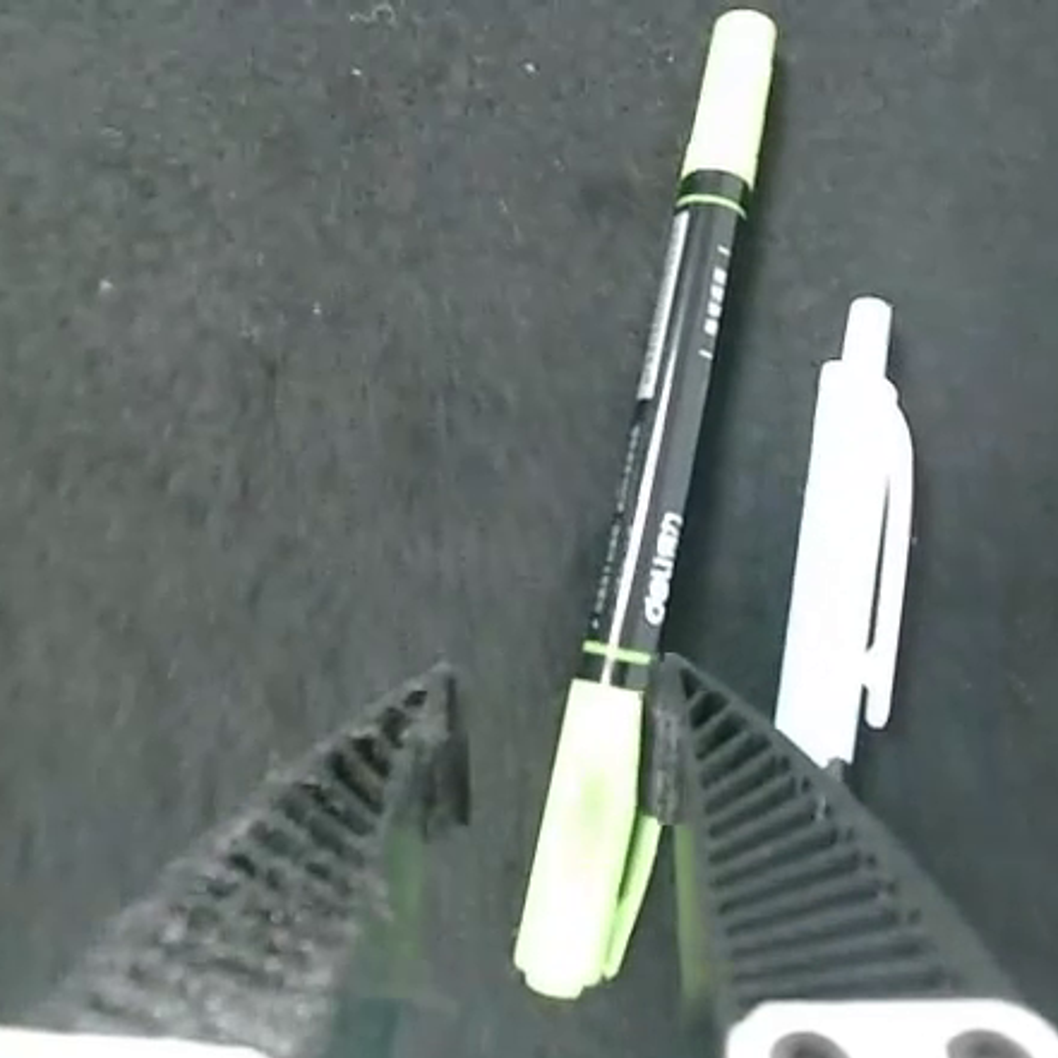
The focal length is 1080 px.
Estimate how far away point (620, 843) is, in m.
0.148
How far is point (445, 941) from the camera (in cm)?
15.7
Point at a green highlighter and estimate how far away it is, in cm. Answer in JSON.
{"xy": [670, 382], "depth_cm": 15.5}
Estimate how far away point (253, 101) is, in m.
0.168
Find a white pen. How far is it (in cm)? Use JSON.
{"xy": [850, 552], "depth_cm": 15.5}
